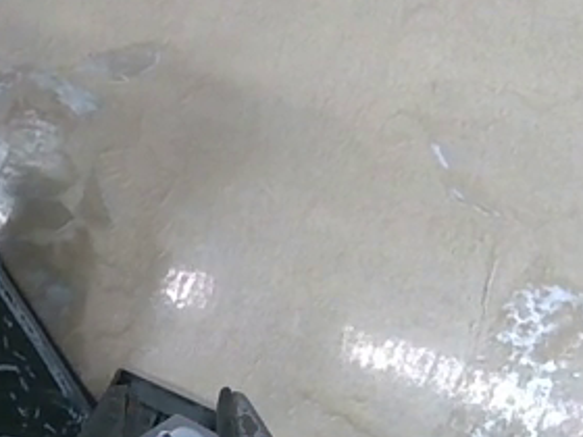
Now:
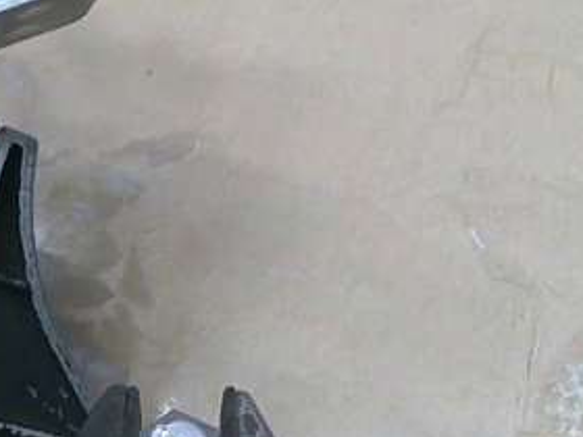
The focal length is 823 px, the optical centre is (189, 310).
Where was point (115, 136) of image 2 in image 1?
[74, 47]
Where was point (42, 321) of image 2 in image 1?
out of view
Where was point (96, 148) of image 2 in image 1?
[55, 61]
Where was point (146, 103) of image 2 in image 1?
[106, 10]
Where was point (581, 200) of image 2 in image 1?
[553, 114]
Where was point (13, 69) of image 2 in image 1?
out of view
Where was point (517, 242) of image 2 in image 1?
[482, 160]
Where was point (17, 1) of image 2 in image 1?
moved
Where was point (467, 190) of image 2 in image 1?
[433, 103]
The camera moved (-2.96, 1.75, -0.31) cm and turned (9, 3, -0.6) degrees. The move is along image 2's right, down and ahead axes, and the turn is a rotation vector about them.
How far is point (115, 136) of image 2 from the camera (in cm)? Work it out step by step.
In image 1: (74, 47)
Lens distortion: small
With the camera's turn undone = (74, 47) rotated by (-9, -3, 0.6) degrees = (37, 181)
Shift in x = 37 - 115 = -78 px
Pixels from centre = 37 - 189 = -152 px
Depth = (focal length * move right - pixels from centre * move ahead) / shift = (823 * (-2.96) - (-152) * (-0.31)) / (-78) = (-2436.08 - 47.12) / (-78) = -2483.2 / (-78) = 31.8 cm
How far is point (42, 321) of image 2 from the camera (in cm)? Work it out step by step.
In image 1: out of view, so can't triangulate
Estimated depth ~ 21.7 cm
